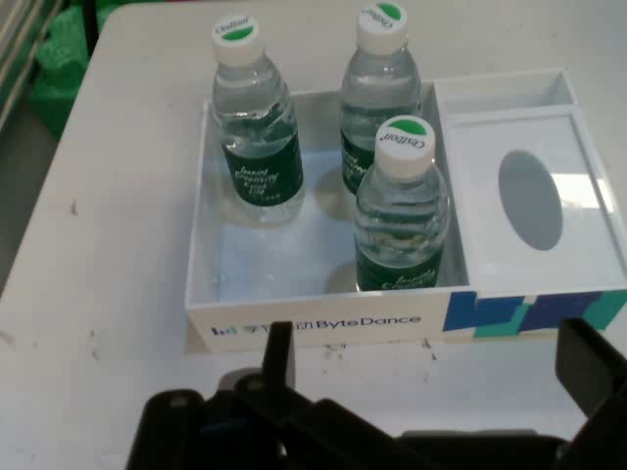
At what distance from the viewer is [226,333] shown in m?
0.439

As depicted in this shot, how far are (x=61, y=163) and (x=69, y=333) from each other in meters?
0.193

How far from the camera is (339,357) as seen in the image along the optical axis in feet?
1.504

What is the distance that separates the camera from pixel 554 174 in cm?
43.8

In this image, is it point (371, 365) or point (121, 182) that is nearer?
point (371, 365)

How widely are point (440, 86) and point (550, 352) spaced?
0.229 meters

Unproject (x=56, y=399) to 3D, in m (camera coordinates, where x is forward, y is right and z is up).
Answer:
(0.464, -0.200, -0.128)

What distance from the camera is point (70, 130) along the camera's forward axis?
2.041 feet

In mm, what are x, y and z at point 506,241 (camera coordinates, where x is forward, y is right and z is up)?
(412, 134, -5)

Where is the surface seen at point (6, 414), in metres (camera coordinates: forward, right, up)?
(0.461, -0.237, -0.139)

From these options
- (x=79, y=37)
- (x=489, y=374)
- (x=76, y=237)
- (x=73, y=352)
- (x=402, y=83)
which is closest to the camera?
(x=402, y=83)

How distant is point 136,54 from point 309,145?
0.259 metres

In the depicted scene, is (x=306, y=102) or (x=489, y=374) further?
(x=306, y=102)

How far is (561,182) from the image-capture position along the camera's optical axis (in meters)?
0.434

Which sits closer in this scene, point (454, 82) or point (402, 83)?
point (402, 83)

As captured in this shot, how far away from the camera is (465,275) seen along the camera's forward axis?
0.402 metres

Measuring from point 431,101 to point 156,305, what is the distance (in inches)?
11.34

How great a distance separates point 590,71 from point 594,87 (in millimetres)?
22

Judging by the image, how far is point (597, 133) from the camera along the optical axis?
0.547 metres

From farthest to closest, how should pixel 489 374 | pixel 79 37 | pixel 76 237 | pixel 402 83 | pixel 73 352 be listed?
1. pixel 79 37
2. pixel 76 237
3. pixel 73 352
4. pixel 489 374
5. pixel 402 83

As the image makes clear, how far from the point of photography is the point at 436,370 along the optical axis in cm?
44.5

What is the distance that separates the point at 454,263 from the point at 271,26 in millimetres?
387

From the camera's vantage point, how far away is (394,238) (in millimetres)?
367
